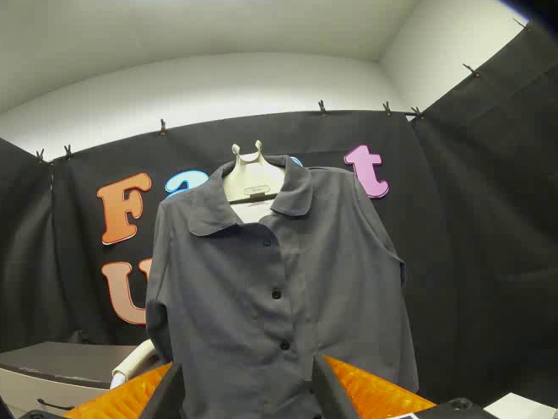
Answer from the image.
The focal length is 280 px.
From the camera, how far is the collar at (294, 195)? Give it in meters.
0.500 m
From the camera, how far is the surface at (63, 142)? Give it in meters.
1.567 m
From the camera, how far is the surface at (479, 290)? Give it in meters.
0.926 m
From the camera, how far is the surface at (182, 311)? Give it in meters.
0.412 m
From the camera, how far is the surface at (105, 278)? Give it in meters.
1.076 m
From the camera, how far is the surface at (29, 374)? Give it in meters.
0.299 m
